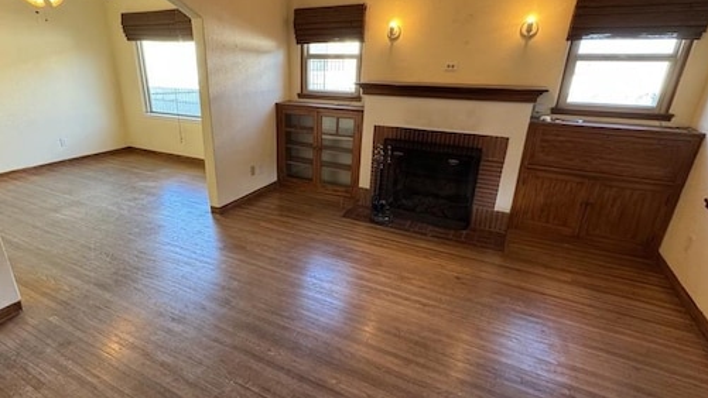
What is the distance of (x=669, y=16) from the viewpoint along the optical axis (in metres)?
3.28

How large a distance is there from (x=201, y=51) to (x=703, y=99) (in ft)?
14.9

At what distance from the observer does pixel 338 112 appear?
436 cm

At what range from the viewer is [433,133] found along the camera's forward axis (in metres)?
3.98

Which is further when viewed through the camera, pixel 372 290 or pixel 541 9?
pixel 541 9

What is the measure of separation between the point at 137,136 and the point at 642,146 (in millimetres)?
7172

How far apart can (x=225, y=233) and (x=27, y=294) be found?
1622mm

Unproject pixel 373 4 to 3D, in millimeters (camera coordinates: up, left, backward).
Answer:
(2196, -188, -4072)

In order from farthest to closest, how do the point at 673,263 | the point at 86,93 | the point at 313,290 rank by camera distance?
1. the point at 86,93
2. the point at 673,263
3. the point at 313,290

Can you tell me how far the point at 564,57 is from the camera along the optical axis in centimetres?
367

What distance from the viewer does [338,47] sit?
176 inches

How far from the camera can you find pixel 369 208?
4416 mm

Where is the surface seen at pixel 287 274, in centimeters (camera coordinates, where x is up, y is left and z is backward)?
(-64, 58, -294)

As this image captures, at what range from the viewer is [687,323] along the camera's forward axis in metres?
2.77

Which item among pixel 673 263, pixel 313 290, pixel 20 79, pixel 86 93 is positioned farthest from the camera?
pixel 86 93

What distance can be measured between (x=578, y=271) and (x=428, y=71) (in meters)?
2.48

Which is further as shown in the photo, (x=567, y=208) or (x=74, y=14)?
(x=74, y=14)

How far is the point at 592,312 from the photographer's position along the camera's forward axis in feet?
9.19

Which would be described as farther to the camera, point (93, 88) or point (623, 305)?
point (93, 88)

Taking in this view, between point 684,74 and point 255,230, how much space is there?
13.7 feet

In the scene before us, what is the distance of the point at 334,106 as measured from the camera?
14.4 ft

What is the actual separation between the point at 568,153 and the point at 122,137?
6.94 metres

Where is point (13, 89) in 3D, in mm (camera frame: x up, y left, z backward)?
(1572, 4900, -4579)
